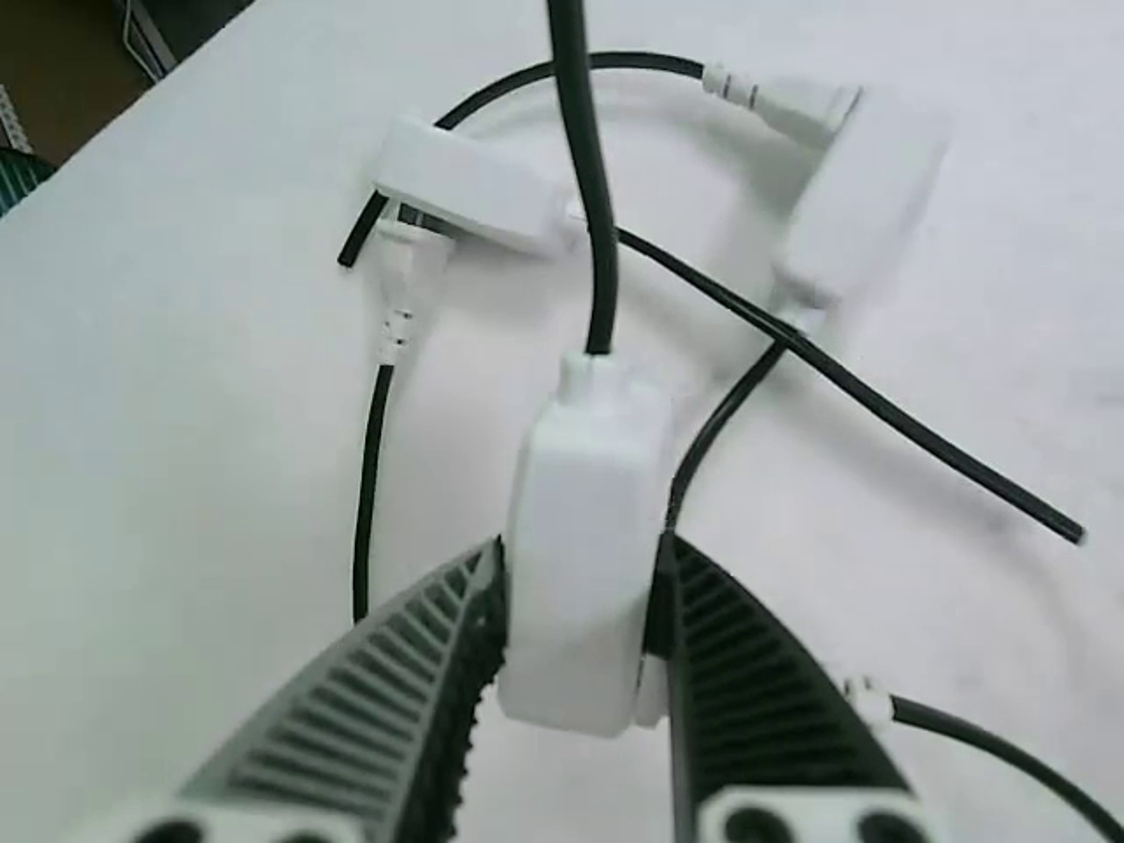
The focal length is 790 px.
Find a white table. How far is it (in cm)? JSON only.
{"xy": [160, 439], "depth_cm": 26.7}
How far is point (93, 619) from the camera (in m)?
0.27
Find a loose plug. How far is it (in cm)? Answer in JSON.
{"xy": [413, 264], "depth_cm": 24.0}
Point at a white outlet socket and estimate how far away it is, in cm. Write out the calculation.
Position in the image: (580, 475)
Opposite edges: (505, 532), (653, 553)
Size in pixels = √((653 − 505)² + (553 − 532)²) = 149 px
Actual size ≈ 2.3 cm
Depth = focal length × actual size / size in pixels = 790 × 2.3 / 149 = 12.2 cm
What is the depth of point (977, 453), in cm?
20.0
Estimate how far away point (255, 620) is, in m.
0.25
